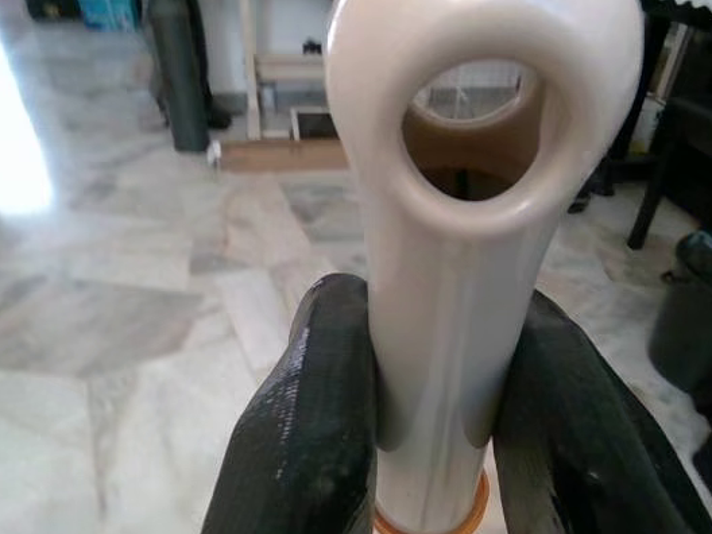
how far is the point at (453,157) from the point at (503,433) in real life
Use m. 0.04 metres
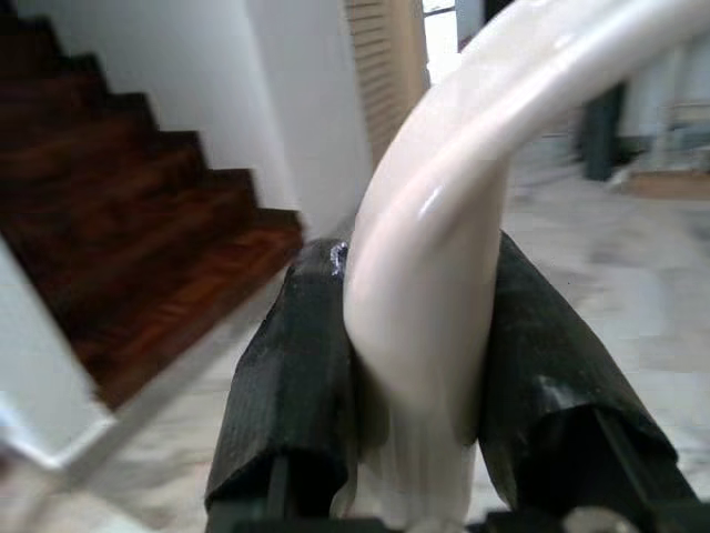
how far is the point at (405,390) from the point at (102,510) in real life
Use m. 1.14 metres
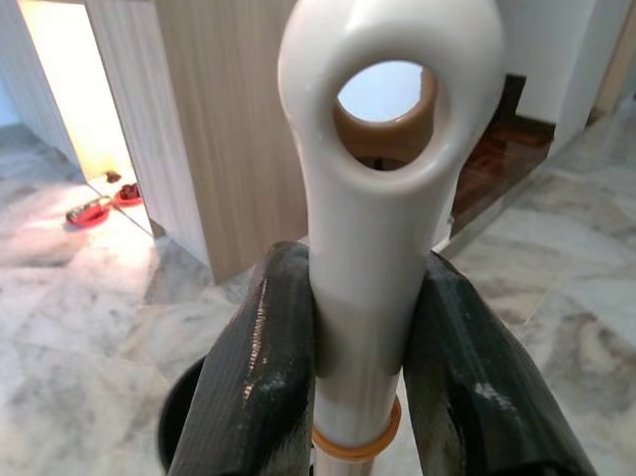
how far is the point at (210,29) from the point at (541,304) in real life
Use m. 1.11 metres
